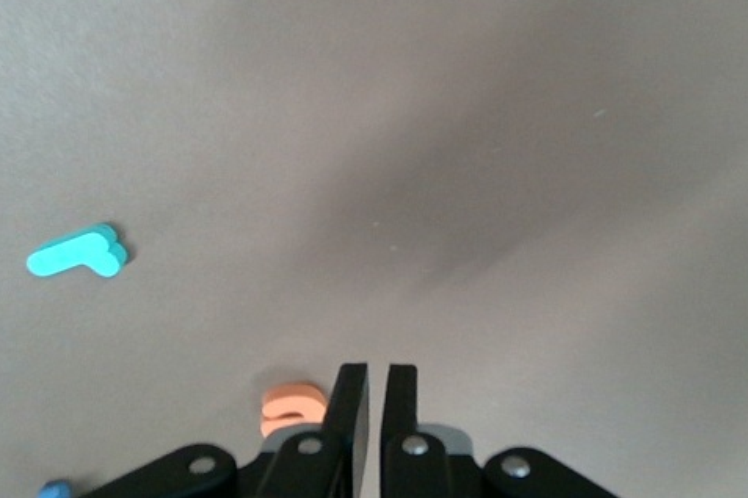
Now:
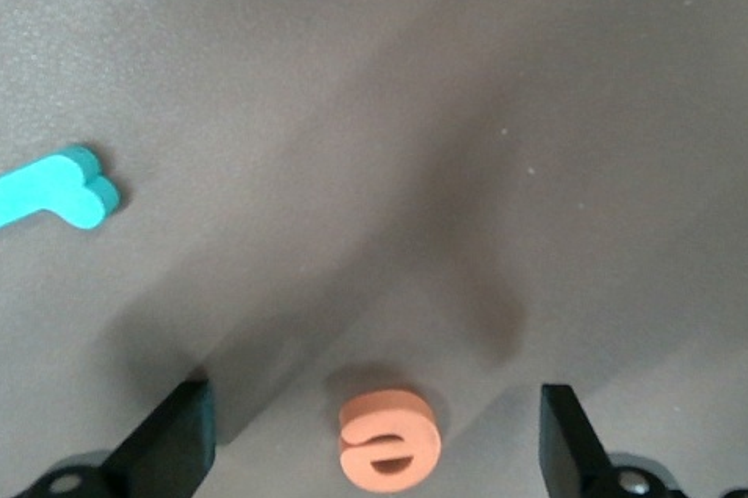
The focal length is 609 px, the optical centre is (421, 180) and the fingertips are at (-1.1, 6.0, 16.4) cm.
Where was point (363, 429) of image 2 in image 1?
[277, 408]
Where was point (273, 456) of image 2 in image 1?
[216, 425]
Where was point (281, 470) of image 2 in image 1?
[221, 435]
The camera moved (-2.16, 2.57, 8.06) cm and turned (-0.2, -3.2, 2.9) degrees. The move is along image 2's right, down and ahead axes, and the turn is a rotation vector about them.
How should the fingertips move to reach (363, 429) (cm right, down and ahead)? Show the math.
Same point in image 1: (277, 408)
Lens distortion: small
With the camera's turn undone = (277, 408) rotated by (0.2, 3.2, -2.9) degrees = (324, 409)
Parallax in x = 324 - 363 = -39 px
Pixels from centre = 324 - 421 = -97 px
Depth = (focal length * move right - pixels from centre * move ahead) / parallax = (609 * (-2.16) - (-97) * 8.06) / (-39) = (-1315.44 - (-781.82)) / (-39) = -533.62 / (-39) = 13.7 cm
Right of the camera = (x - centre x) * depth / focal length = (363 - 421) * 13.7 / 609 = -1.3 cm
Down from the camera = (y - centre y) * depth / focal length = (429 - 180) * 13.7 / 609 = 5.6 cm
From the fingertips = (right, down, depth) - fingertips = (-1.3, 5.6, 13.7) - (-1.1, 6.0, 16.4) = (-0.2, -0.4, -2.7) cm
Between the fingers? maybe
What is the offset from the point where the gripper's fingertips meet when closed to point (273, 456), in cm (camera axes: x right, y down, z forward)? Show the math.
Same point in image 1: (216, 425)
Lens distortion: small
With the camera's turn undone = (216, 425) rotated by (0.2, 3.2, -2.9) degrees = (266, 428)
Parallax in y = 428 - 456 = -28 px
Pixels from centre = 428 - 180 = 248 px
Depth = (focal length * move down - pixels from centre * move ahead) / parallax = (609 * 2.57 - 248 * 8.06) / (-28) = (1565.13 - 1998.88) / (-28) = -433.75 / (-28) = 15.5 cm
Right of the camera = (x - centre x) * depth / focal length = (273 - 421) * 15.5 / 609 = -3.8 cm
Down from the camera = (y - centre y) * depth / focal length = (456 - 180) * 15.5 / 609 = 7.0 cm
From the fingertips = (right, down, depth) - fingertips = (-3.8, 7.0, 15.5) - (-1.1, 6.0, 16.4) = (-2.7, 1.0, -0.9) cm
Between the fingers? maybe
